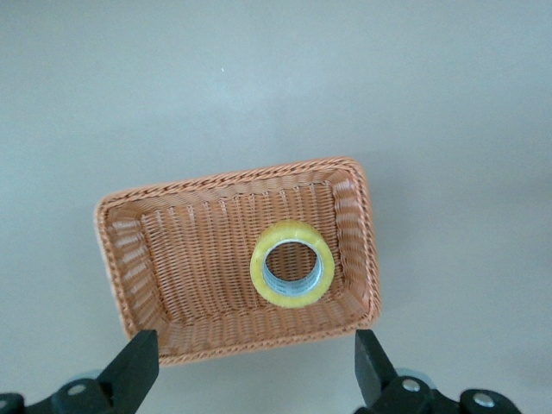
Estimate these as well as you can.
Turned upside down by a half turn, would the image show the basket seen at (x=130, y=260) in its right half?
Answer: Yes.
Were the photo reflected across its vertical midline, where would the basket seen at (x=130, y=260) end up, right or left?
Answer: Right.
